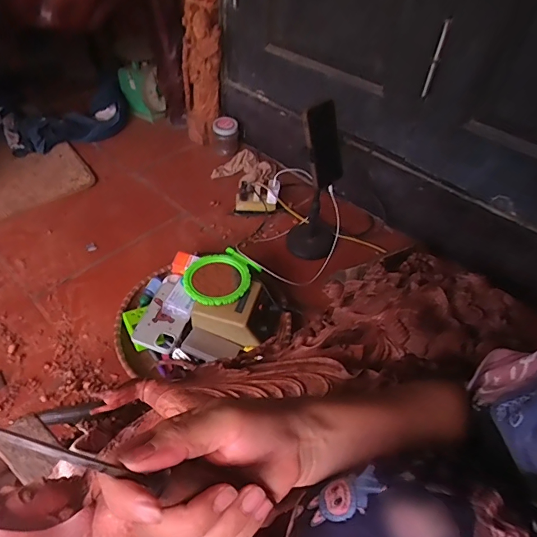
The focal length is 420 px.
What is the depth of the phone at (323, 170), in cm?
88.4
